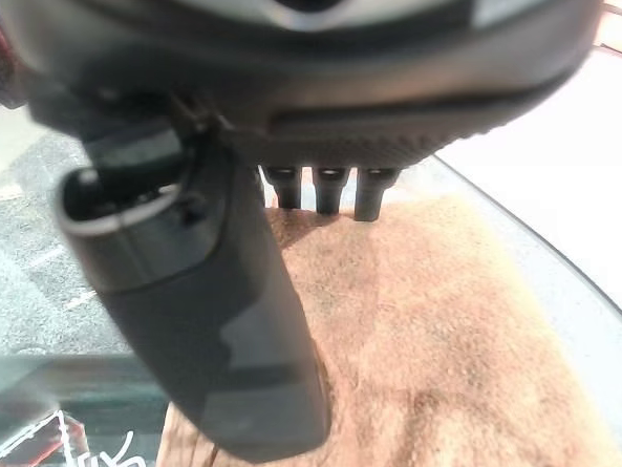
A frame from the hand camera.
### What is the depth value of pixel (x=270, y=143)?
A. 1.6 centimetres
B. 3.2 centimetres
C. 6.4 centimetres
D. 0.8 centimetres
C

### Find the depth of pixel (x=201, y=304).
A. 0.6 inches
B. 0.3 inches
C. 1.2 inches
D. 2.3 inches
D

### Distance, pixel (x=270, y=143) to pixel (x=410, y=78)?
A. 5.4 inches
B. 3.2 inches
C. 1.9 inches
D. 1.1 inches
D

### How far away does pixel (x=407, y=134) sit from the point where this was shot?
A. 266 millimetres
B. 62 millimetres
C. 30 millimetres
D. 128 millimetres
B

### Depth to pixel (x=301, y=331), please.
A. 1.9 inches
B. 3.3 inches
B

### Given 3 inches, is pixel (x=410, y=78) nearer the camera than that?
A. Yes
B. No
A

